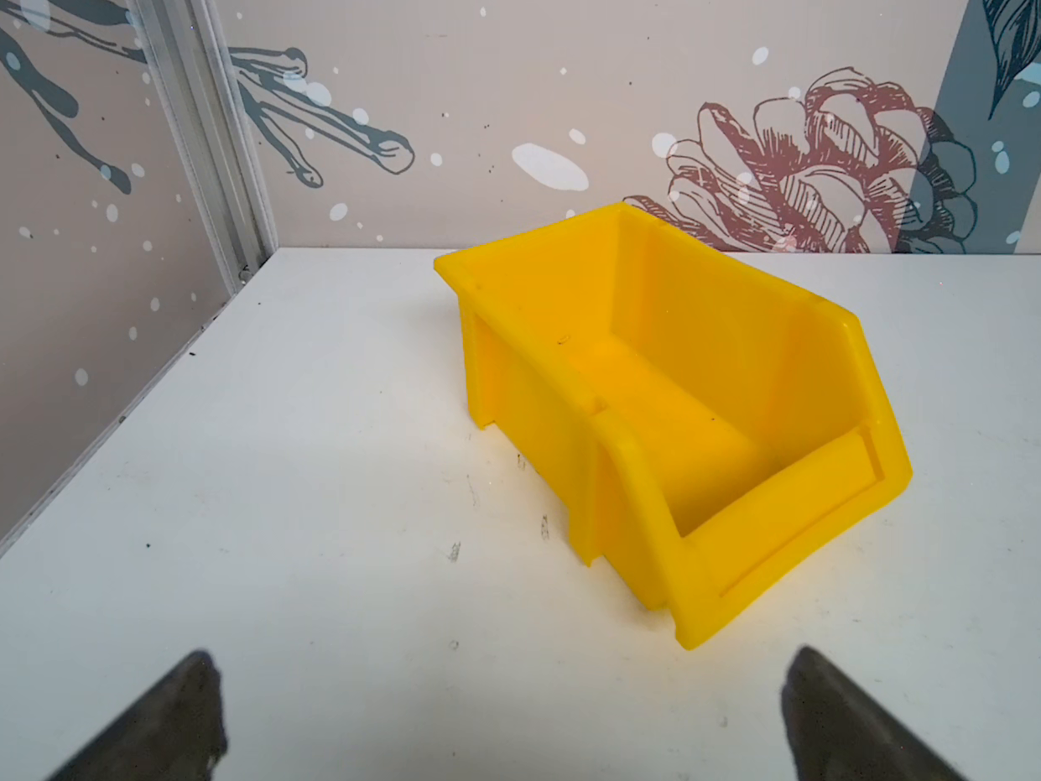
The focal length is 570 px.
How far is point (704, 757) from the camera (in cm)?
17.8
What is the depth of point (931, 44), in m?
0.392
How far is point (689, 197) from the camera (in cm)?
46.3
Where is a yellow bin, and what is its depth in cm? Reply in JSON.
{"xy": [687, 395], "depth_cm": 30.7}
